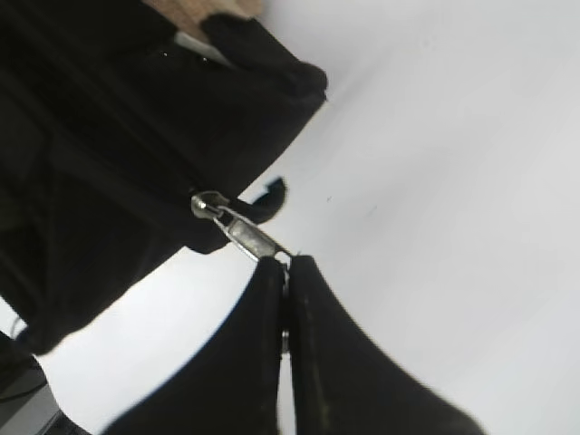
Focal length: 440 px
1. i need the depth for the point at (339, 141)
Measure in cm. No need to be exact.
Approximately 31 cm.
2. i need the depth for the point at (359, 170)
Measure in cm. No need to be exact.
Approximately 31 cm.
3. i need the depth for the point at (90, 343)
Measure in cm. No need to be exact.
Approximately 31 cm.
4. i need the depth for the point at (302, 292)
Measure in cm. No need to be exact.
Approximately 10 cm.
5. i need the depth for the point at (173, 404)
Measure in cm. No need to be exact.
Approximately 6 cm.
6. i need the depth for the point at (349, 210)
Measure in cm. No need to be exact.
Approximately 32 cm.
